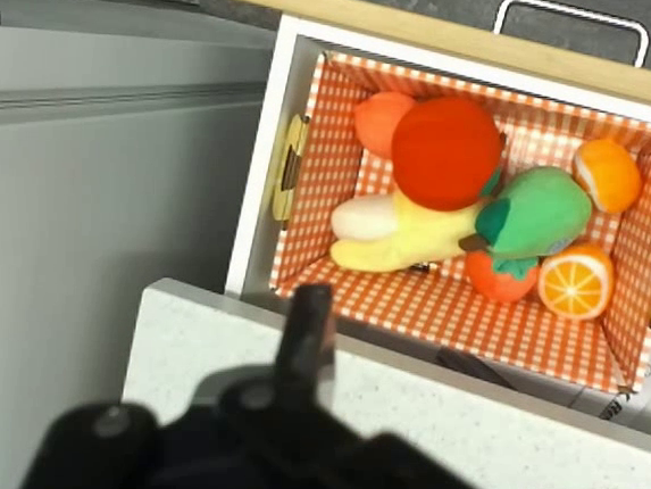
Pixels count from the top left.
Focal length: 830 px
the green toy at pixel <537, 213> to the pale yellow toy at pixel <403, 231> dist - 10.3 cm.
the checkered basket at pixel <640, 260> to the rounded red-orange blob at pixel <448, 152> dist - 15.6 cm.
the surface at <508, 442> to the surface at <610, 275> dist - 15.8 cm.
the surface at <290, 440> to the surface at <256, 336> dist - 45.8 cm.
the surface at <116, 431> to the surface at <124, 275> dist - 61.8 cm.
